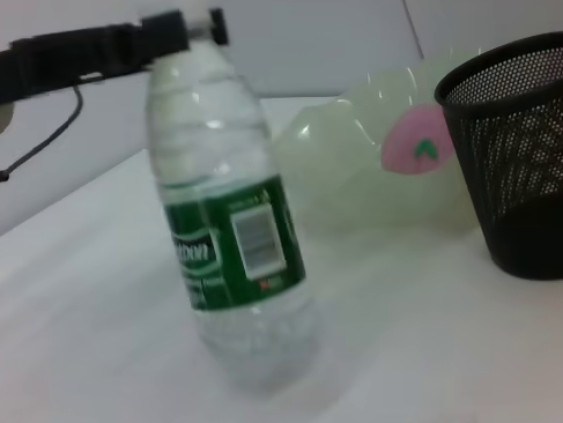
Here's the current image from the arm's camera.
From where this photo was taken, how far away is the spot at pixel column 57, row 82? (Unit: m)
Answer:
0.317 m
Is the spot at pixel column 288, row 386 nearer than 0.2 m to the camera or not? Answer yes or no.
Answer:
No
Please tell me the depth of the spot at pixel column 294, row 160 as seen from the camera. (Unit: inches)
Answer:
22.4 in
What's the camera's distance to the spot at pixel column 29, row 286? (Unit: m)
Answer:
0.675 m
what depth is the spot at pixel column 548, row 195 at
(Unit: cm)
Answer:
34.5 cm
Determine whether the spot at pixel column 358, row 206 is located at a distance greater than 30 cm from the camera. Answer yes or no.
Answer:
Yes
